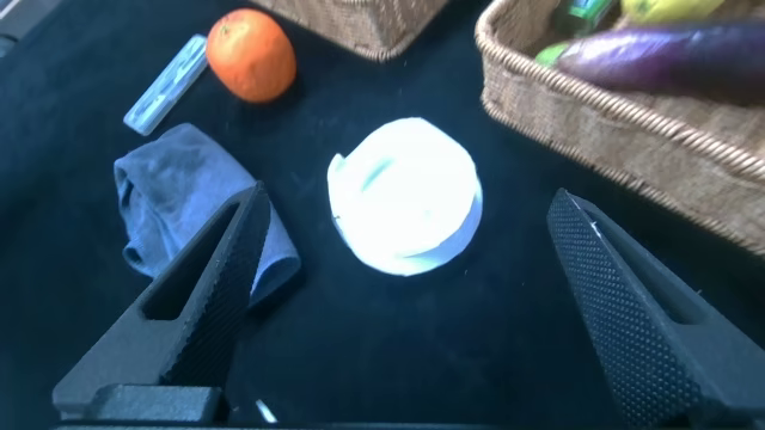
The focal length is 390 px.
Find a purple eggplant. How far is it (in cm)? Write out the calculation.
Position in the image: (699, 59)
Opposite edges: (660, 28), (660, 92)
Size in the image = 92 - 28 = 64 px
Actual size ≈ 3.7 cm
Distance from the camera = focal length · actual size / size in the image = 390 · 3.7 / 64 = 22.5 cm
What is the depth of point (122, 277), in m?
0.346
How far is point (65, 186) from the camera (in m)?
0.421
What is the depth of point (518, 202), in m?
0.265
